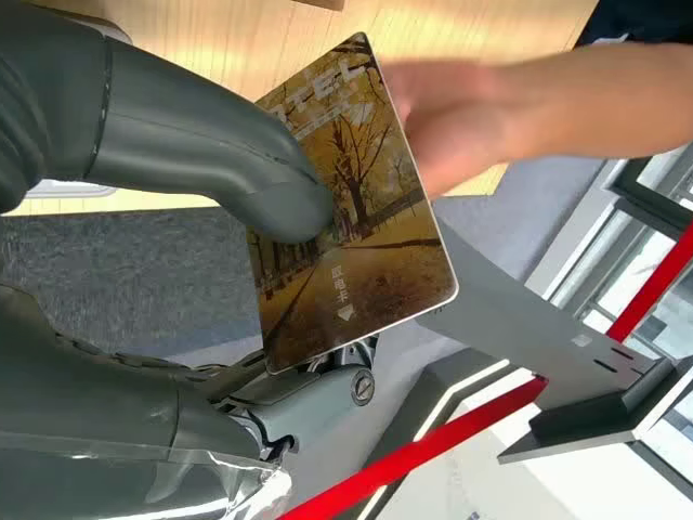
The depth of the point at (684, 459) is 3346 millimetres.
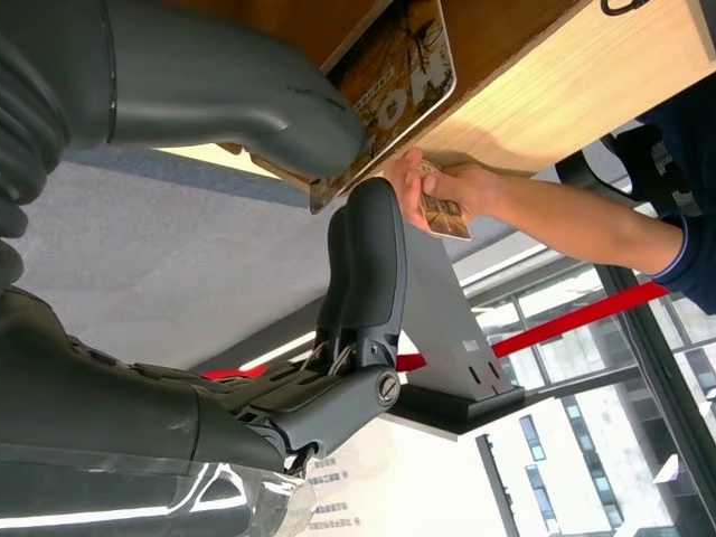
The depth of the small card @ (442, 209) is 423 millimetres.
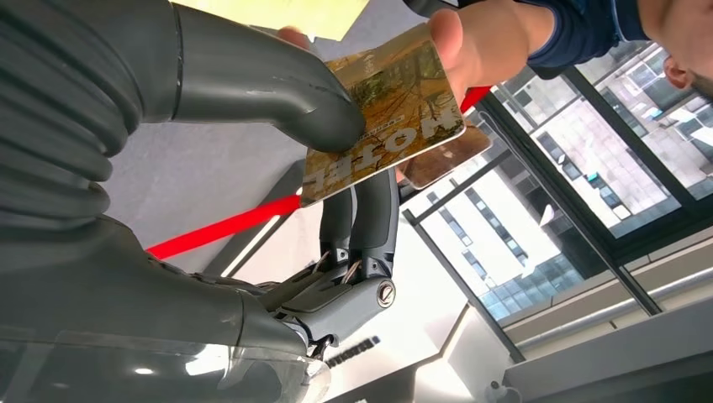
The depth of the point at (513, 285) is 3969 millimetres.
